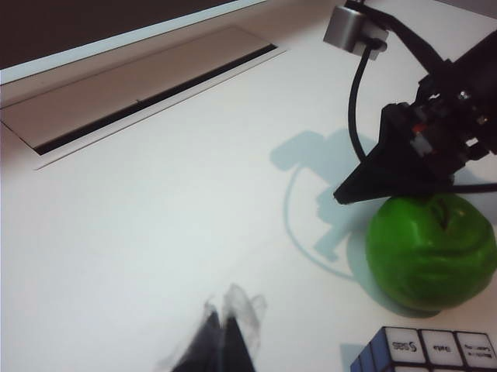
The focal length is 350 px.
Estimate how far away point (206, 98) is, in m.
0.417
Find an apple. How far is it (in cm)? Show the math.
Pixel: (431, 251)
Edge pixels: (430, 197), (430, 310)
Span in the image = 310 − 197 = 113 px
Physical span ≈ 7.1 cm
Depth = focal length × physical span / span in the image = 350 × 7.1 / 113 = 22.0 cm
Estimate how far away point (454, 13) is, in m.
0.769
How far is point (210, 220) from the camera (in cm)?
28.9
